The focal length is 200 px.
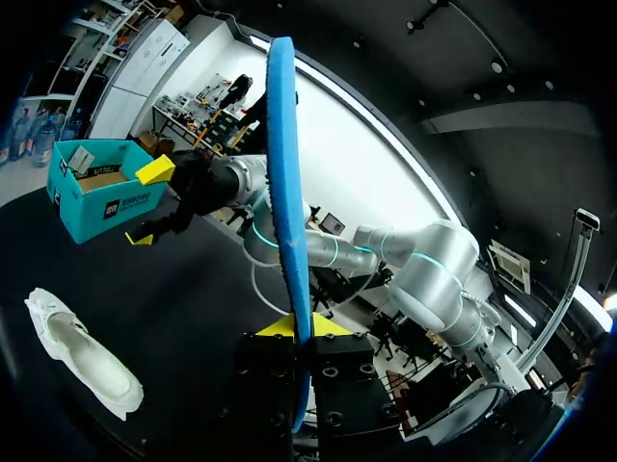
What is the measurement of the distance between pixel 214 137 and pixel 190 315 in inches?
104.47

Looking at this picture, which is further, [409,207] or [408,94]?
[409,207]

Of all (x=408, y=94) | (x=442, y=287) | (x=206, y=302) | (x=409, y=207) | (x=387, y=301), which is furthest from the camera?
(x=387, y=301)

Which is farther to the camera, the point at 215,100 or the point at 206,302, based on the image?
the point at 215,100

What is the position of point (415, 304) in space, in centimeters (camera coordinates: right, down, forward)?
(17.3, 11.0, 28.0)

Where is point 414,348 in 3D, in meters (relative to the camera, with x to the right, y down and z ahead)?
(1.735, 1.827, 2.593)

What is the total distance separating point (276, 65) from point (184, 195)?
0.867 feet

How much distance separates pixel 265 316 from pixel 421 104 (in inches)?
132.54

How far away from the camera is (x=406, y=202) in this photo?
3.276 metres

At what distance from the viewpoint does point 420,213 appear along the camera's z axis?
3.347m

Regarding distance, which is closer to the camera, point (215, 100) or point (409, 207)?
point (215, 100)

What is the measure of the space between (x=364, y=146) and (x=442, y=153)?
1.366 meters

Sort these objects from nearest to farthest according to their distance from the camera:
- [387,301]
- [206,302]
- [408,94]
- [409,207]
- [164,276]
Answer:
[164,276] → [206,302] → [408,94] → [409,207] → [387,301]

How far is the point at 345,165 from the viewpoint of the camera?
3040 mm

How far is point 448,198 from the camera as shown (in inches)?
112.62

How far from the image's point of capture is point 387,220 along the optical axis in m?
3.351

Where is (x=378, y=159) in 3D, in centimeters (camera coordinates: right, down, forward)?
(117.8, -126.6, 303.9)

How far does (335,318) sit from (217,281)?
2460 millimetres

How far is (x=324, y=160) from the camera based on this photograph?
2995 mm

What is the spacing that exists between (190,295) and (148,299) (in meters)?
0.132

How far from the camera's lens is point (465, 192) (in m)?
2.832

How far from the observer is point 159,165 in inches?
6.21

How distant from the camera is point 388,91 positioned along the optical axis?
232.1cm
